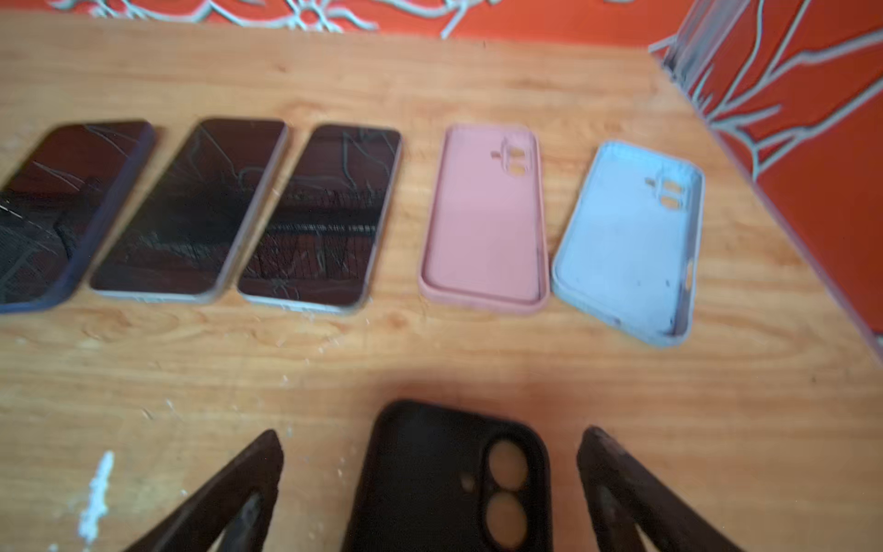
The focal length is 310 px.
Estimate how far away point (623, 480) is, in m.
0.074
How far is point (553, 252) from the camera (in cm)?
19.4
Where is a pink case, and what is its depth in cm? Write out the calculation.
Pixel: (482, 215)
Endpoints: (431, 210), (544, 222)
Size in the image = √((544 - 431)² + (222 - 210)²) = 114 px
Real size ≈ 7.4 cm
Depth = focal length · real size / size in the image = 310 · 7.4 / 114 = 20.1 cm
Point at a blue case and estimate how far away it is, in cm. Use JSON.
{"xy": [626, 244], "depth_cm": 19.5}
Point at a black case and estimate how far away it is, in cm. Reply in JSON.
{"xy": [430, 488], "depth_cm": 12.7}
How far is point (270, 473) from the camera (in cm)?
8.9
